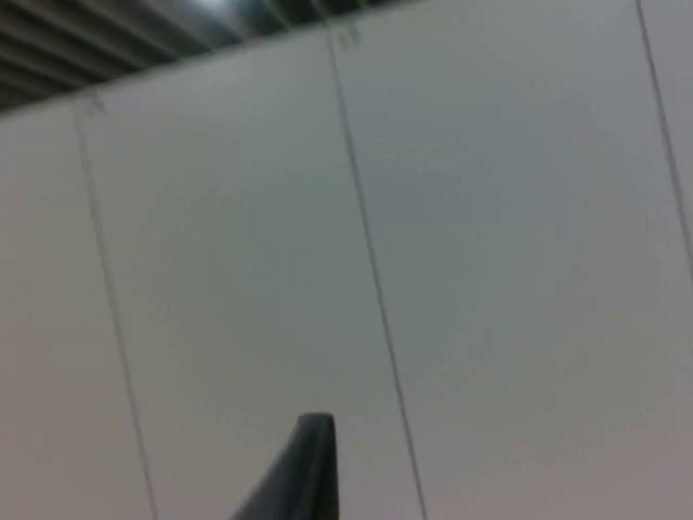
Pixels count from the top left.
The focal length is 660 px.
farther from camera: the grey partition wall near [519, 237] or the spot at [184, 261]? Answer: the spot at [184, 261]
Say the depth of the spot at [558, 79]. Answer: 54.1 cm
Next: depth of the spot at [94, 452] minus depth of the spot at [383, 83]. Answer: 10.8 cm
In the actual world, the spot at [558, 79] is how far from the spot at [221, 312]? Answer: 36.4 cm
Find the distance between the spot at [383, 83] and the grey partition wall near [519, 237]. Answer: 17.7 cm
